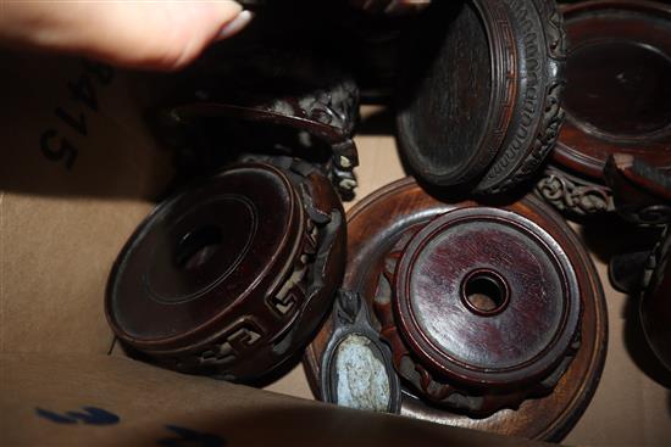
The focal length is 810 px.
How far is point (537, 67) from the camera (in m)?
0.34
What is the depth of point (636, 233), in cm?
41.8
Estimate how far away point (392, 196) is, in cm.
42.5
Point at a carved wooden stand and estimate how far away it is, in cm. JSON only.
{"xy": [478, 308], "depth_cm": 36.5}
